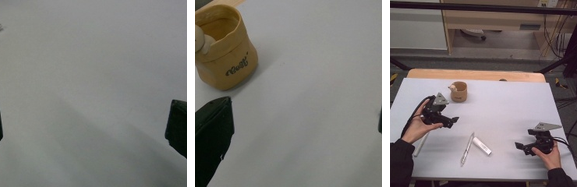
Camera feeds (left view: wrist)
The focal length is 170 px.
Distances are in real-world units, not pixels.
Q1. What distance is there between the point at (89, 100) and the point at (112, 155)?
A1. 4.8 centimeters

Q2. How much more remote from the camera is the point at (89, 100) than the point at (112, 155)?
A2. 2.6 centimeters

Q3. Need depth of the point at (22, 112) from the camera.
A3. 14.5 centimeters

